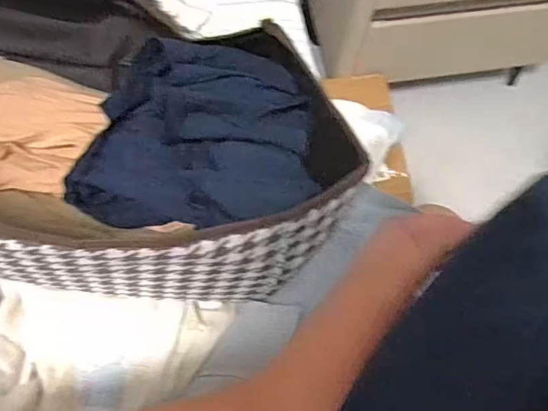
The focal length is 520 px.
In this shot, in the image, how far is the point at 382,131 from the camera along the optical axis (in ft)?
2.040

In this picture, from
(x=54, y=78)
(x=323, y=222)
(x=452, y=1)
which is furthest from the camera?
(x=452, y=1)

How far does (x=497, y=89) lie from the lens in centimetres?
130.7

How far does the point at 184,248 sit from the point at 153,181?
115 mm

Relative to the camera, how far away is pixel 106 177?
17.42 inches

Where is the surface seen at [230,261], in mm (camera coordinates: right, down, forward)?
(-32, 40, 376)

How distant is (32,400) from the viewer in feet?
1.421

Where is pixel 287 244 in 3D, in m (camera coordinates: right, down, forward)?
(0.010, 0.029, 0.393)

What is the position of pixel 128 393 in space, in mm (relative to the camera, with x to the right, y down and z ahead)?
(-116, 150, 412)

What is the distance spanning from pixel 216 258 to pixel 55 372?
196mm

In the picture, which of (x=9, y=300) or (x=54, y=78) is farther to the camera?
(x=54, y=78)

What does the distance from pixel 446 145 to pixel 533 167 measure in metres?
0.220

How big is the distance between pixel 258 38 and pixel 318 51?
2.273 ft

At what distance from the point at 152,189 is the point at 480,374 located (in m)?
0.303

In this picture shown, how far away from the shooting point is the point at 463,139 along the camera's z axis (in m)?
1.358

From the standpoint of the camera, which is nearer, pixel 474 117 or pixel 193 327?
pixel 193 327

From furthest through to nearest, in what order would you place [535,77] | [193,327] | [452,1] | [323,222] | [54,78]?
[535,77] → [452,1] → [54,78] → [193,327] → [323,222]

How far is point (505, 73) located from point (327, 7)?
0.519 metres

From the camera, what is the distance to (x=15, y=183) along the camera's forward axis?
489 millimetres

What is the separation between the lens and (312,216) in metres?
0.378

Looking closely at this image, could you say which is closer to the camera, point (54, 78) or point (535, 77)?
point (54, 78)

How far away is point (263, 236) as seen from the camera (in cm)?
36.7

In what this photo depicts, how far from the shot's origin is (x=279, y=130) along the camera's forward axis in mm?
495
